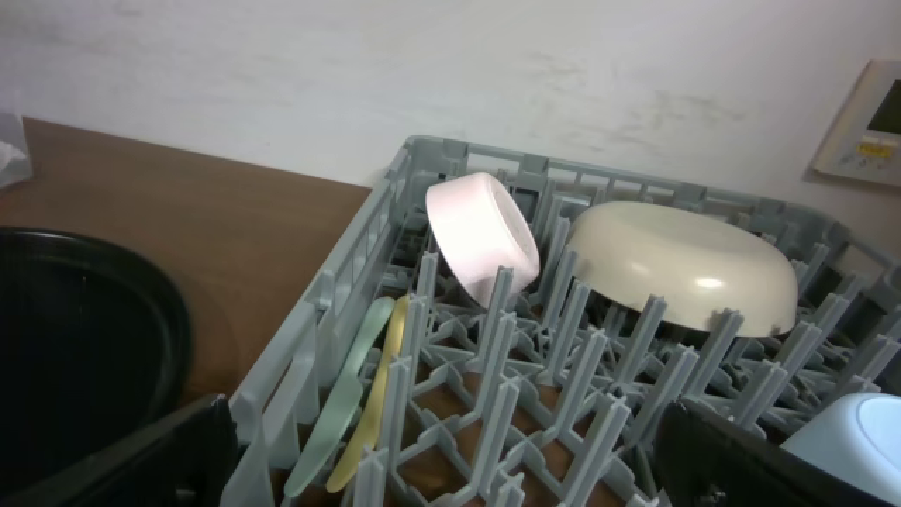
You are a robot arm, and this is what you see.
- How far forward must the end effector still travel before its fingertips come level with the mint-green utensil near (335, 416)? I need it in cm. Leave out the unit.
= 13
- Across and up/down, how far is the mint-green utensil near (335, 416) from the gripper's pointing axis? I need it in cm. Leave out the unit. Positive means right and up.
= -7, -13
